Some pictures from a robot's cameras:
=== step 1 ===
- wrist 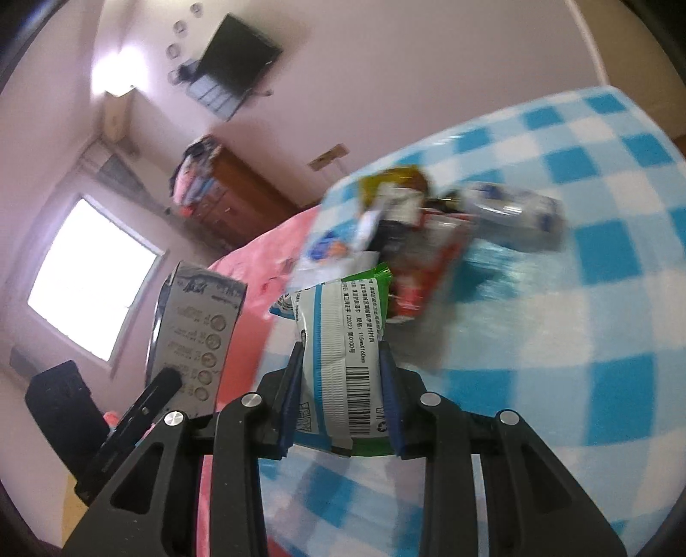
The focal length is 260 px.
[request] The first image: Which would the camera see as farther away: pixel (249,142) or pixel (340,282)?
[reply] pixel (249,142)
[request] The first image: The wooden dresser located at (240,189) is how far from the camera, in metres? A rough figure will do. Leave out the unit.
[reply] 1.9
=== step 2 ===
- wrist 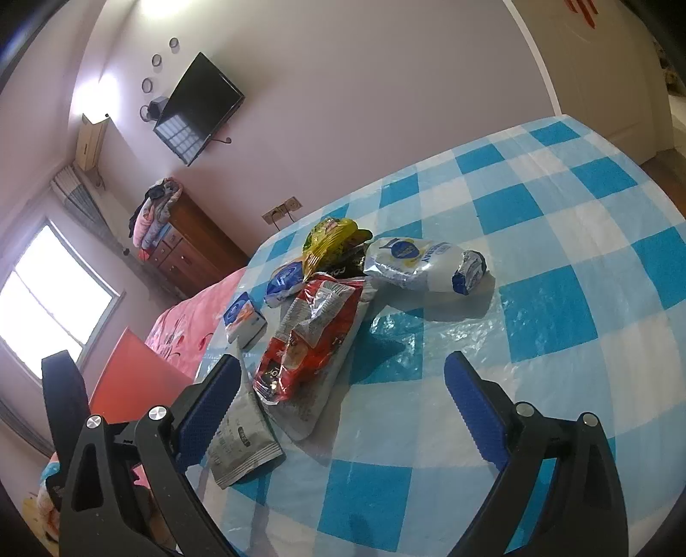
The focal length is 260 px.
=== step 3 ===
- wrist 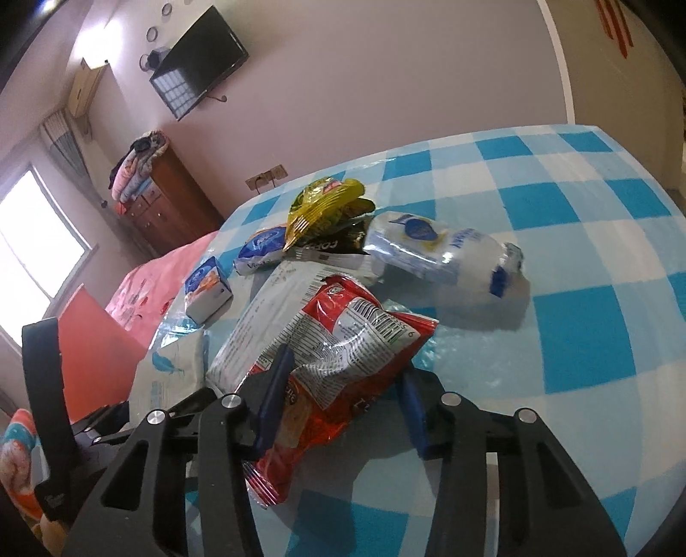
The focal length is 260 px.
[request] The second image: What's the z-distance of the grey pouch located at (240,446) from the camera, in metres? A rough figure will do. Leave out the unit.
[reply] 0.2
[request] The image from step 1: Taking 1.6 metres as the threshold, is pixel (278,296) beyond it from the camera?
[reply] No
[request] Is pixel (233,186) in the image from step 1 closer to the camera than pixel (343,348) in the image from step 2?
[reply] No
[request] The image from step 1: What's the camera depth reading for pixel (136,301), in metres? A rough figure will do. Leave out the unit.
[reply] 2.1
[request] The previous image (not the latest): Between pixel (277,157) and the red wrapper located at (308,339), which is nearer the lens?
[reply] red wrapper located at (308,339)
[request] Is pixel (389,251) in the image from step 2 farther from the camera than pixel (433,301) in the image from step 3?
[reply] Yes
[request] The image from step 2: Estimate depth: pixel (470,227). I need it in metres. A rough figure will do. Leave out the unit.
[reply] 0.2
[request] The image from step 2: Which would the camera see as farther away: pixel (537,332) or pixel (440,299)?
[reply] pixel (440,299)
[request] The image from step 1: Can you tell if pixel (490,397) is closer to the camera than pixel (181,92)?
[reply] Yes
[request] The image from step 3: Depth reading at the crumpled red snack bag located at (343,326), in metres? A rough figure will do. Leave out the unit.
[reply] 0.1
